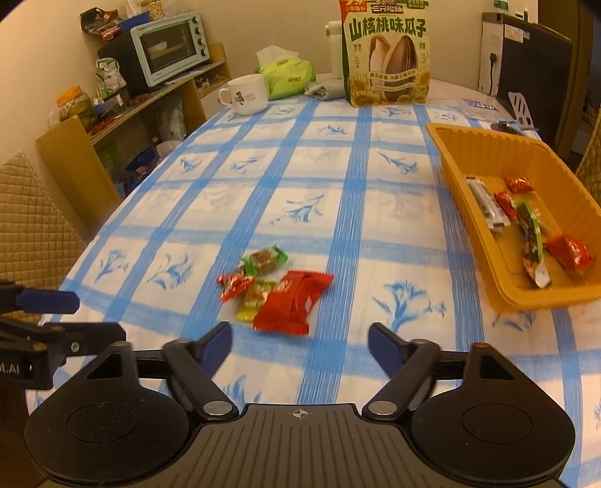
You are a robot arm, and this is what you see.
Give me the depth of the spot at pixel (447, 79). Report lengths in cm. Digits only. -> 93.4
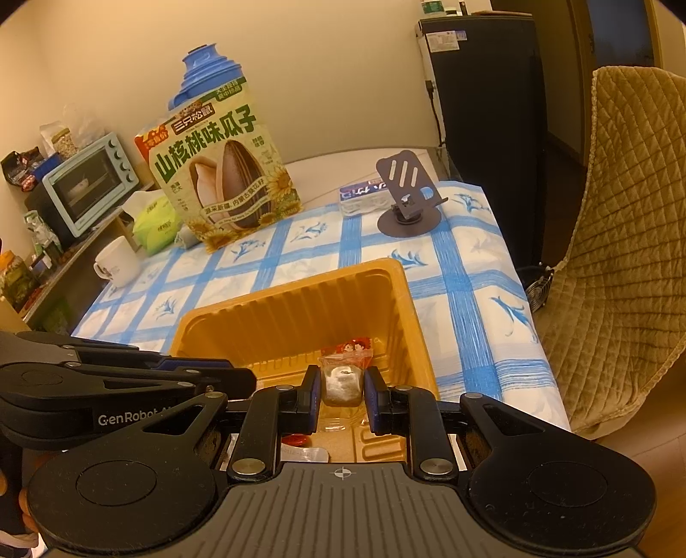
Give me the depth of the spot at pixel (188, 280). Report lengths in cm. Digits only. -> 49.0
